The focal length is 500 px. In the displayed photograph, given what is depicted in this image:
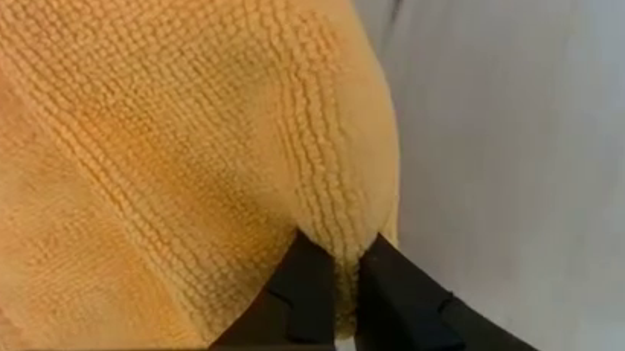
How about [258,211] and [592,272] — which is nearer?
[258,211]

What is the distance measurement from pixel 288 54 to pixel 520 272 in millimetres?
89

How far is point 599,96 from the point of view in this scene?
0.126 metres

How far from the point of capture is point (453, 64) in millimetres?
121

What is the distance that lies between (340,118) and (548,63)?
0.061 metres

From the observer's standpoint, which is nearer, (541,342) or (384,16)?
(384,16)

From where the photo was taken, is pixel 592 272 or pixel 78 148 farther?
pixel 592 272

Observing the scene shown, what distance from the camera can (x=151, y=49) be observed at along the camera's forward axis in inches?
3.96

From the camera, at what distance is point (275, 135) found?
0.324 ft

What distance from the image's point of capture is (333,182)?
97 mm

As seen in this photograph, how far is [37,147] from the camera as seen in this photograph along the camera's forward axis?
0.357 feet

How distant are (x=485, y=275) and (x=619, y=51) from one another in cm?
6.6

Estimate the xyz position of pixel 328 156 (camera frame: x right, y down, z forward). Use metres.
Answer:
(0.003, -0.004, 0.097)

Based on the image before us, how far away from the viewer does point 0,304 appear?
0.393ft

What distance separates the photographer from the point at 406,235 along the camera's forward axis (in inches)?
5.11

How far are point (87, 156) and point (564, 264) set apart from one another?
0.411ft

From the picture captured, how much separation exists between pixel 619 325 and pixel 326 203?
0.104 m

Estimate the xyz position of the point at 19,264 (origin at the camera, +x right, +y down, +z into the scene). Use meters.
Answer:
(-0.071, 0.022, 0.117)

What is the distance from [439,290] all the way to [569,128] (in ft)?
0.252

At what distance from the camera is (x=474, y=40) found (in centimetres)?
12.0

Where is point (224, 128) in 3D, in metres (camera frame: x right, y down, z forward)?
(-0.018, -0.010, 0.103)
